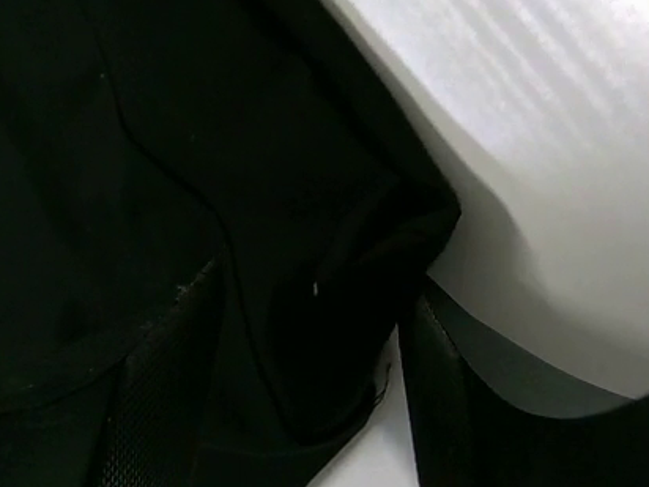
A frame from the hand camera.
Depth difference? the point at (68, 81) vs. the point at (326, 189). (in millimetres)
From the camera, the point at (68, 81) is more distant than the point at (326, 189) by 72 millimetres.
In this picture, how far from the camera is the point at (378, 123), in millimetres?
The distance between the camera and the point at (378, 123) comes out to 138 millimetres.
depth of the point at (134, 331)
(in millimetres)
The depth of the point at (134, 331) is 101 millimetres.
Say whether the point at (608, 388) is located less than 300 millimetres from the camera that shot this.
Yes
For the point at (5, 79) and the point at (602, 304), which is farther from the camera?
As for the point at (5, 79) and the point at (602, 304), the farther away is the point at (5, 79).
